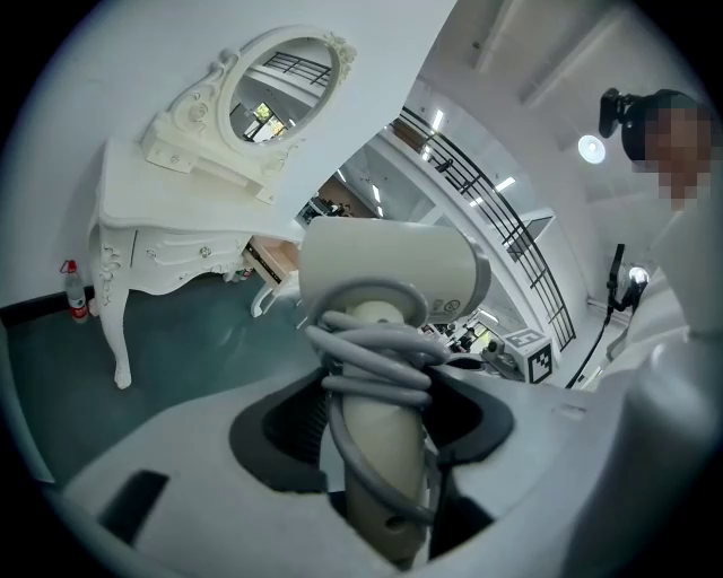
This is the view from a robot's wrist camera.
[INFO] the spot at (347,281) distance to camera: 0.11 m
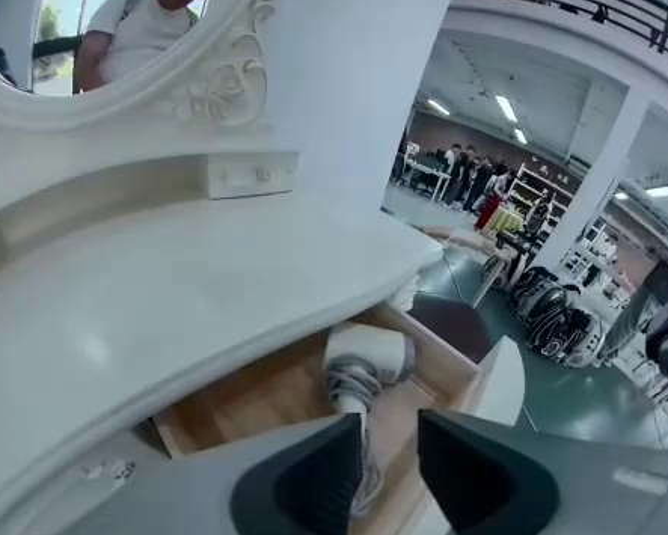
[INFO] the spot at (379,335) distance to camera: 0.29 m
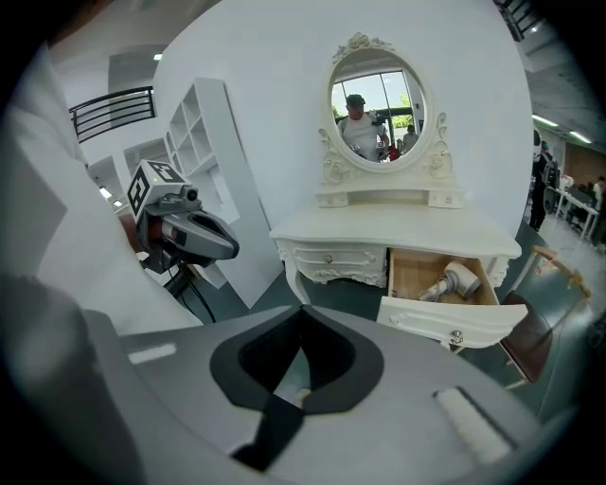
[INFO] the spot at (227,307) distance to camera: 1.31 m
